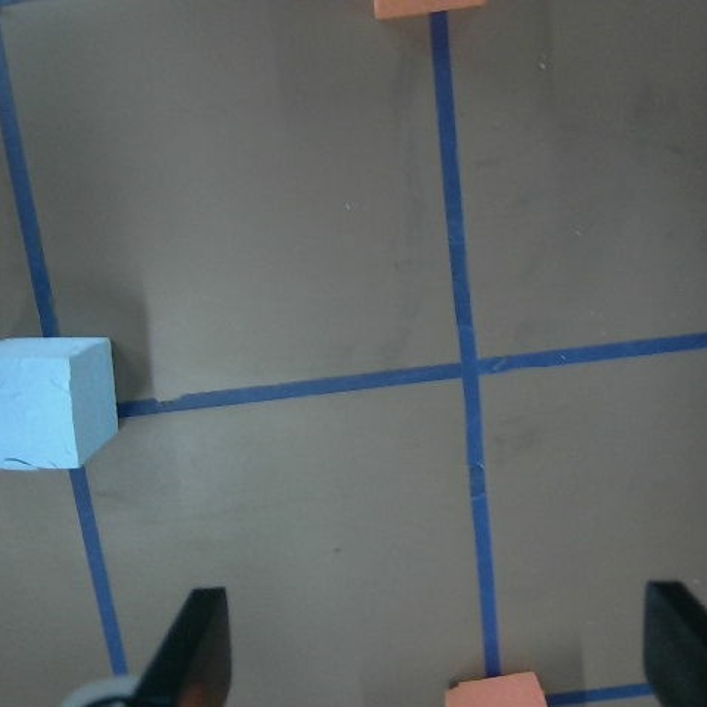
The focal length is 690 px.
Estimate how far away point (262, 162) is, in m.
0.39
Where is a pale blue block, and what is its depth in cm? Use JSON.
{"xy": [36, 396], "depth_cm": 35.2}
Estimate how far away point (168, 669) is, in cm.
11.3
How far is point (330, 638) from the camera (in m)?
0.45
